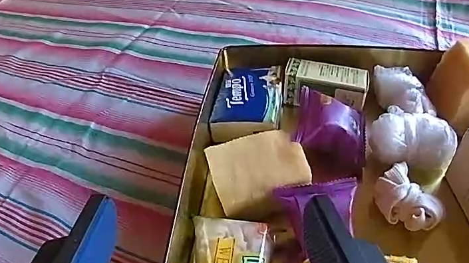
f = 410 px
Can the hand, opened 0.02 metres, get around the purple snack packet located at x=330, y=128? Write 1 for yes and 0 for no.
0
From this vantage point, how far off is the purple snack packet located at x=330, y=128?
283 millimetres
